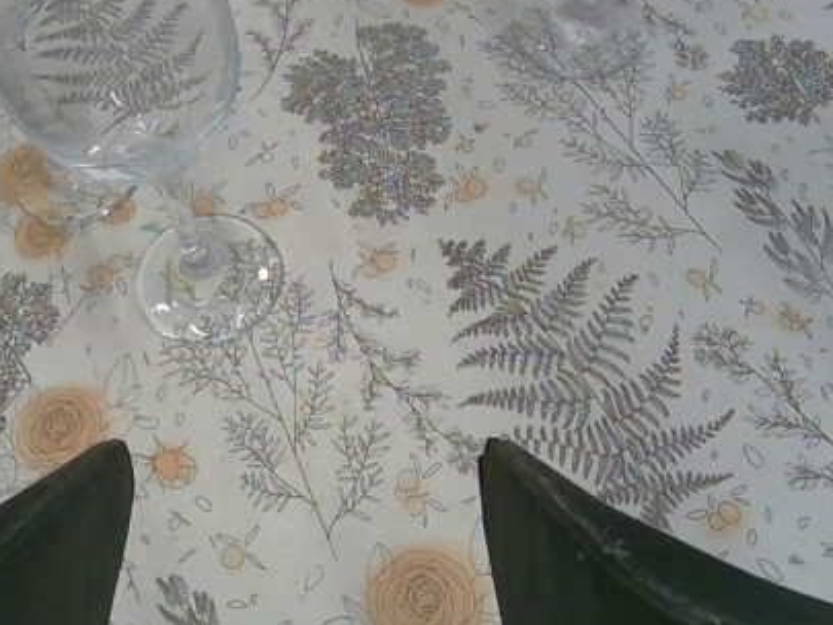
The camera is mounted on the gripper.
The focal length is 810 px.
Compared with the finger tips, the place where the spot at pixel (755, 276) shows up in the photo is higher.
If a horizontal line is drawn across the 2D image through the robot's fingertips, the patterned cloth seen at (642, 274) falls above it.
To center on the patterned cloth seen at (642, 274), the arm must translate right.
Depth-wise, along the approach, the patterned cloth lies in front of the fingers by 18 cm.
